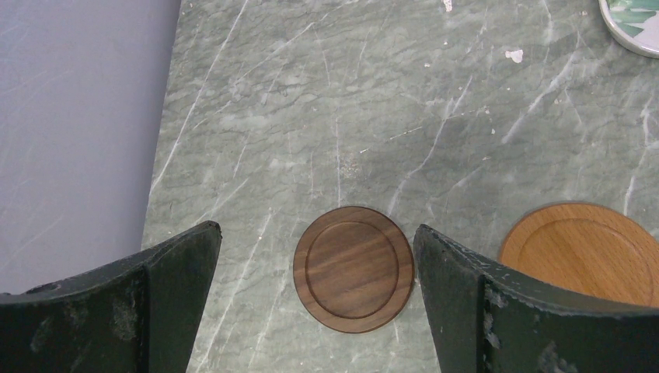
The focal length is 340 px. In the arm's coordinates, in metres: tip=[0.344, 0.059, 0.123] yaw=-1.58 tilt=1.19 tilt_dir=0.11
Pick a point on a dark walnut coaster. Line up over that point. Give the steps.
Dark walnut coaster: at (353, 270)
Where the gripper would land: (360, 250)
Gap right in the picture: about -0.006 m
Gap up in the picture: about -0.013 m
Picture right, in the arm's axes = (cos(yaw), sin(yaw)) = (cos(-1.58), sin(-1.58)) = (-0.009, -1.000)
Picture up, in the arm's axes = (-sin(yaw), cos(yaw)) = (1.000, -0.009)
Move = gap right * picture right + gap up * picture up = -0.006 * (-0.009, -1.000) + (-0.013) * (1.000, -0.009) = (-0.013, 0.006) m
Goal = tip + move = (0.344, 0.059) + (-0.013, 0.006) = (0.331, 0.065) m
Length of the move = sqrt((-0.013)^2 + 0.006^2) = 0.014 m
Already lined up (within 0.02 m)? 0.014 < 0.02, so yes
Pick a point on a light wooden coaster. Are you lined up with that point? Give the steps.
Light wooden coaster: at (587, 252)
Where the gripper would land: (360, 250)
Gap right in the picture: about 0.141 m
Gap up in the picture: about -0.004 m
Picture right, in the arm's axes = (cos(yaw), sin(yaw)) = (cos(-1.58), sin(-1.58)) = (-0.009, -1.000)
Picture up, in the arm's axes = (-sin(yaw), cos(yaw)) = (1.000, -0.009)
Move = gap right * picture right + gap up * picture up = 0.141 * (-0.009, -1.000) + (-0.004) * (1.000, -0.009) = (-0.005, -0.141) m
Goal = tip + move = (0.344, 0.059) + (-0.005, -0.141) = (0.339, -0.082) m
Length of the move = sqrt((-0.005)^2 + (-0.141)^2) = 0.141 m
Lined up (within 0.02 m)? 0.141 >= 0.02, so no
